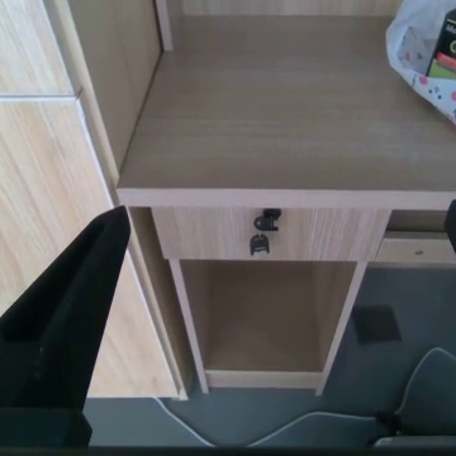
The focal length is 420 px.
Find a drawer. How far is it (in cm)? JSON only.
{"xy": [205, 233], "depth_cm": 53.6}
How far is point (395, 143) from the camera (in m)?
0.515
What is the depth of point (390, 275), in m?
1.187
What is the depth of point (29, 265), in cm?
56.9
